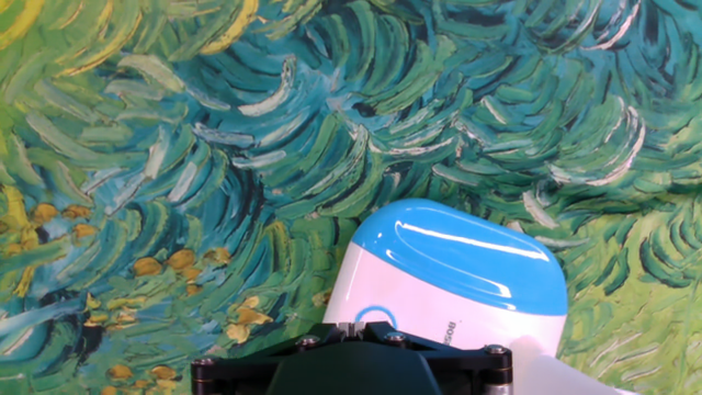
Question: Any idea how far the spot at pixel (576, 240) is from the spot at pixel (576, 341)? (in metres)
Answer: 0.073 m

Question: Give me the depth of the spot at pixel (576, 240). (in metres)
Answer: 0.359 m

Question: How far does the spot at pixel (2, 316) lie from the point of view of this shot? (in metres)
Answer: 0.291 m

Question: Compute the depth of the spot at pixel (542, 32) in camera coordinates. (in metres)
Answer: 0.352 m

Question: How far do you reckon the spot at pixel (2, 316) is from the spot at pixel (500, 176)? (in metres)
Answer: 0.326 m

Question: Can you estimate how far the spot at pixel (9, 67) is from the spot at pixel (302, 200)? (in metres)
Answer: 0.189 m

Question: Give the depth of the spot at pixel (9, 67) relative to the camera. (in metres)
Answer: 0.290 m

